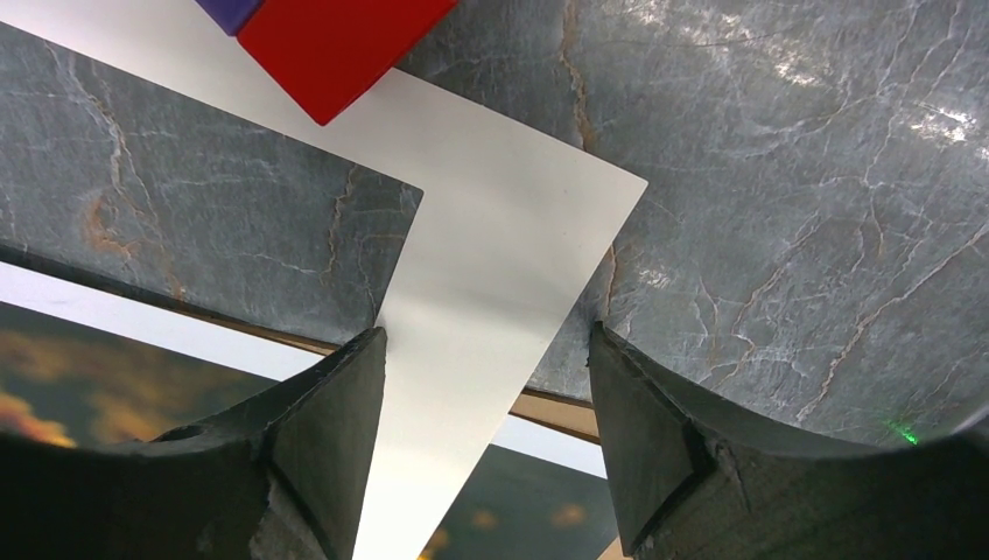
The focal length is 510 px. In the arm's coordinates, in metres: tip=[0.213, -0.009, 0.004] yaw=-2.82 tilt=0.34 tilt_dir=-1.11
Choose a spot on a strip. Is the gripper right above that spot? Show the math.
Strip: at (526, 203)
Spot straight below the gripper: (487, 334)
Gap right in the image ~ 0.010 m
Gap up in the image ~ 0.042 m
Image right, in the arm's axes = (cos(yaw), sin(yaw)) = (cos(-2.82), sin(-2.82)) = (-0.949, -0.316)
Image up, in the arm's axes = (-sin(yaw), cos(yaw)) = (0.316, -0.949)
Move = gap right * image right + gap up * image up = 0.010 * (-0.949, -0.316) + 0.042 * (0.316, -0.949) = (0.004, -0.043) m
Target = tip + move = (0.213, -0.009) + (0.004, -0.043) = (0.217, -0.052) m
Length of the move = sqrt(0.004**2 + (-0.043)**2) = 0.043 m
Lined up (within 0.02 m)? 0.043 >= 0.02, so no
